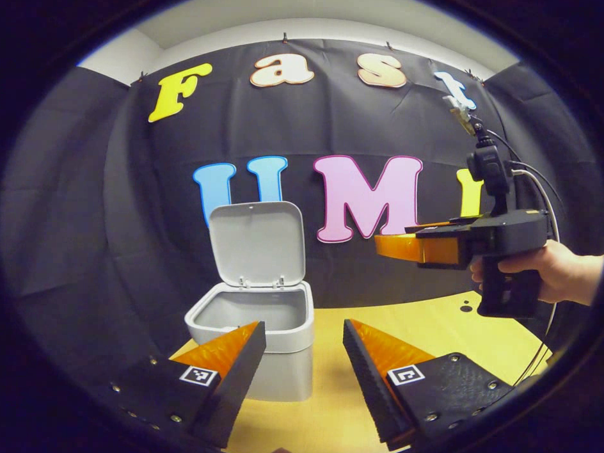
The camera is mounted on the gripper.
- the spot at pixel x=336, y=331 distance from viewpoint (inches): 23.3
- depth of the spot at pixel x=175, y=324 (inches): 28.9
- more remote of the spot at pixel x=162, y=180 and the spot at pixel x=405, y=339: spot at pixel x=162, y=180
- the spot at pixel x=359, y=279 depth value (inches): 27.1
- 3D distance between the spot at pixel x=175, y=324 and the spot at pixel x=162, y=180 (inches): 29.2
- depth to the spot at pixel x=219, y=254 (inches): 15.9
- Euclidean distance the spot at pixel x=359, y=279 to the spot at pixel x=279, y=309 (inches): 14.0
